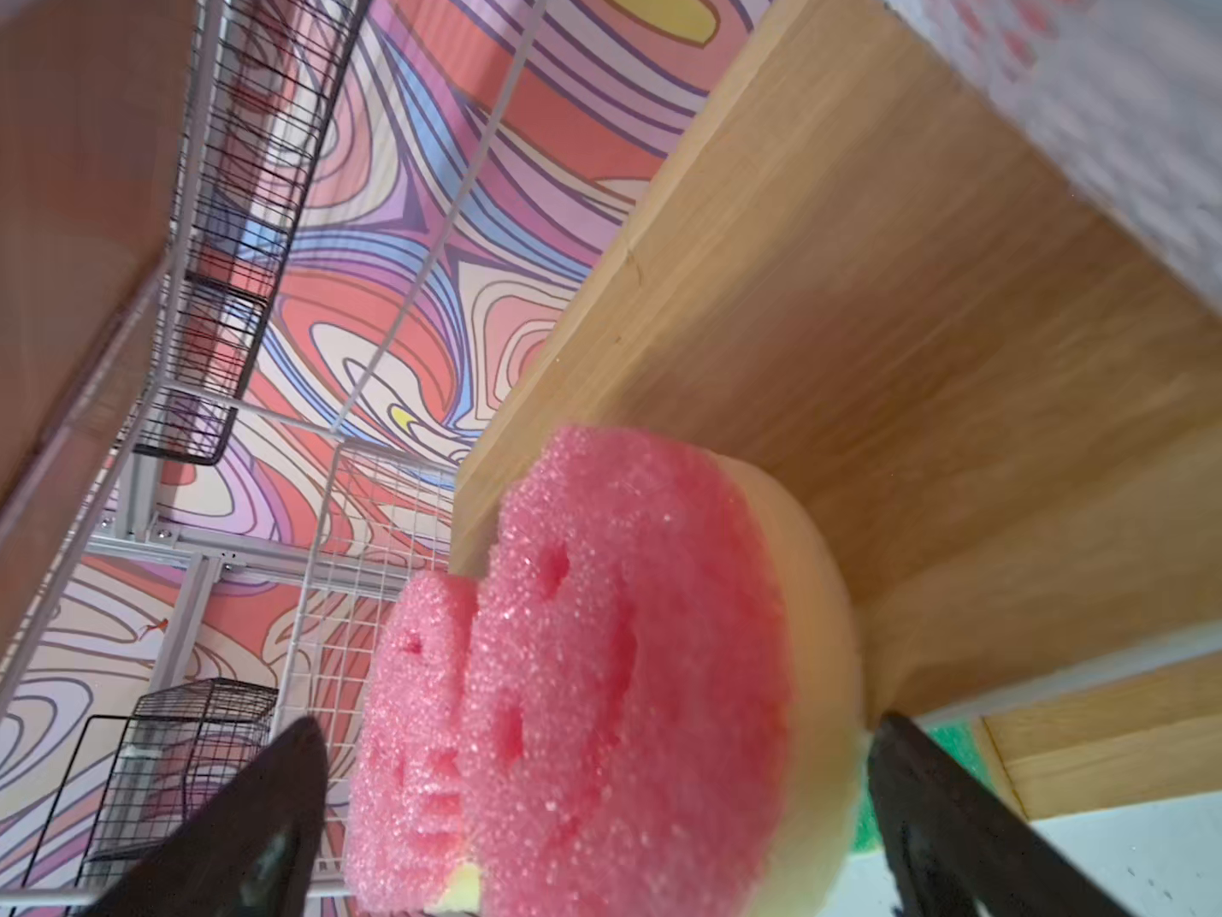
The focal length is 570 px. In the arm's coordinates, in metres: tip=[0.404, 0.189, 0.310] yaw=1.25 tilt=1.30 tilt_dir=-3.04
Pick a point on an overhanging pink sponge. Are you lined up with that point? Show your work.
Overhanging pink sponge: pixel (626, 672)
Spot straight below the gripper: (629, 750)
Offset right in the image ≈ 0.000 m
Offset up in the image ≈ 0.012 m
Image right, in the arm's axes = (cos(yaw), sin(yaw)) = (cos(1.25), sin(1.25)) = (0.315, 0.949)
Image up, in the arm's axes = (-sin(yaw), cos(yaw)) = (-0.949, 0.315)
Move = offset right · image right + offset up · image up = 0.000 · (0.315, 0.949) + 0.012 · (-0.949, 0.315) = (-0.011, 0.004) m
New position = tip + move = (0.404, 0.189) + (-0.011, 0.004) = (0.393, 0.193) m
Length of the move = √((-0.011)² + 0.004²) = 0.012 m
Lined up (within 0.02 m)? 0.012 < 0.02, so yes
